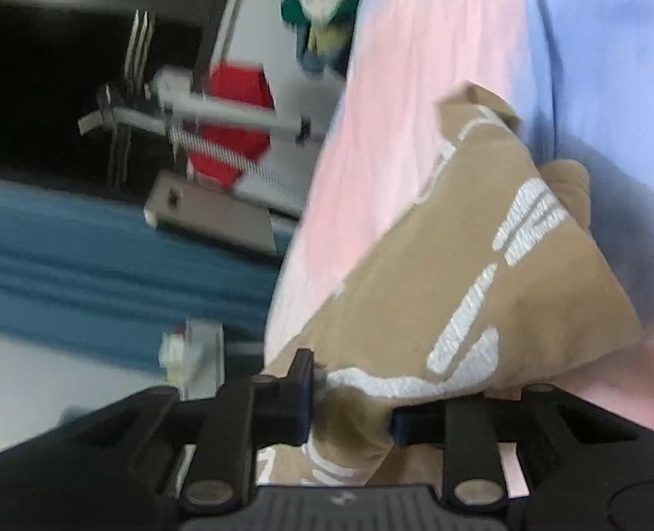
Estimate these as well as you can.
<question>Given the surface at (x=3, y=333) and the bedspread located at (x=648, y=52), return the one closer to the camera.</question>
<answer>bedspread located at (x=648, y=52)</answer>
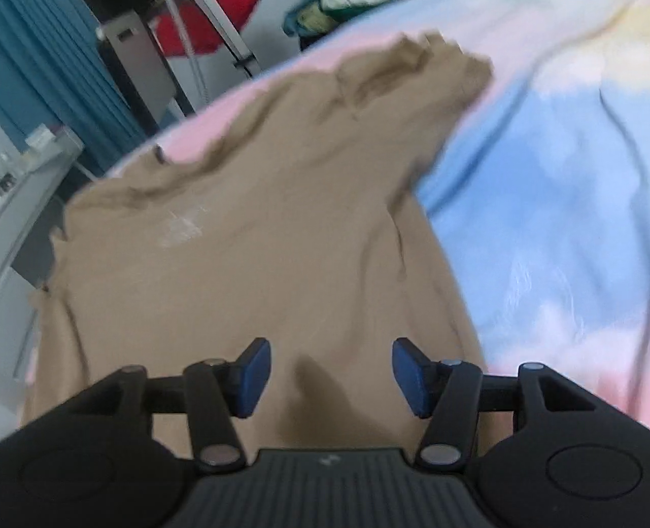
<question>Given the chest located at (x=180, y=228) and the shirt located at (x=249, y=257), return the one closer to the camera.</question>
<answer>shirt</answer>
